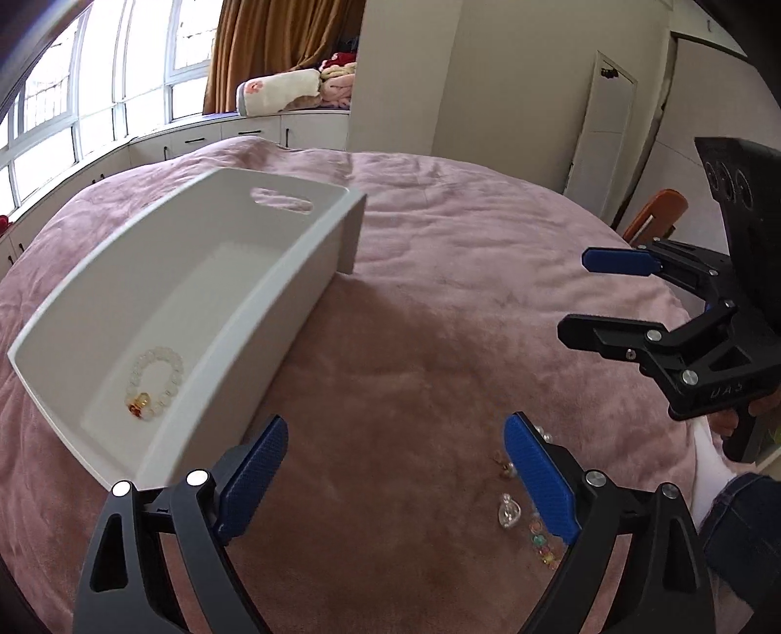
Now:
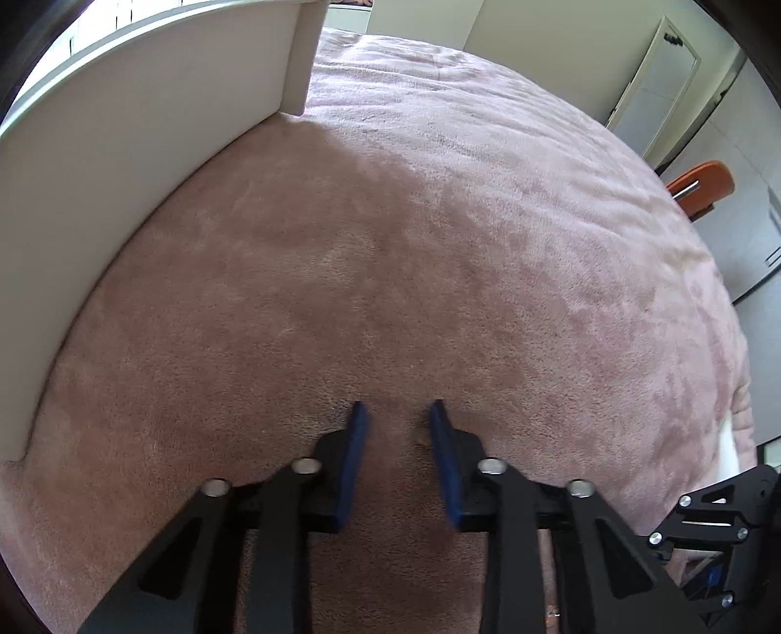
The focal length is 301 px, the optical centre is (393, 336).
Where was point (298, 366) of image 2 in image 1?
[405, 435]
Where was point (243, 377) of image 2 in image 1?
[379, 443]
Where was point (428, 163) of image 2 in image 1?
[441, 305]
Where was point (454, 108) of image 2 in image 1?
[446, 243]
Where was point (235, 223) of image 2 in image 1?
[347, 363]
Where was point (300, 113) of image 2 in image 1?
[350, 273]
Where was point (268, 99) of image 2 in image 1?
[333, 267]
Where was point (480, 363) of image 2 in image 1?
[489, 420]
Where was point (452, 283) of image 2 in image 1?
[468, 381]
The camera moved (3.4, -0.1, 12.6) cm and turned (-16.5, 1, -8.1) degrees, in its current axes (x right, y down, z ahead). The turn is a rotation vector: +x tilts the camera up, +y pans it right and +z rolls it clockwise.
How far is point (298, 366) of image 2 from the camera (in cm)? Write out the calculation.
Same point in image 1: (405, 435)
Lens distortion: small
Corrected for the turn = (405, 435) rotated by (16.5, -1, 8.1) degrees = (392, 346)
Parallax in x = 392 - 298 = 94 px
Pixels from centre = 392 - 393 = -1 px
Depth = (focal length * move right - pixels from centre * move ahead) / parallax = (301 * 3.4 - (-1) * 12.6) / 94 = (1023.4 - (-12.6)) / 94 = 1036 / 94 = 11.0 cm
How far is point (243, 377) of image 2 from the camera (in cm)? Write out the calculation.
Same point in image 1: (379, 443)
Lens distortion: too large to triangulate
Estimated depth ~ 9.8 cm
